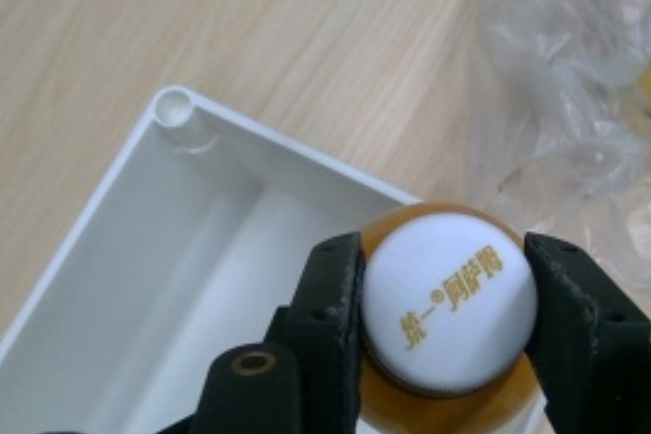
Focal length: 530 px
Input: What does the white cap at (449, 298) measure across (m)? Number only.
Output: 0.030
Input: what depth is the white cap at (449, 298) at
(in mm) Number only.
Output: 92
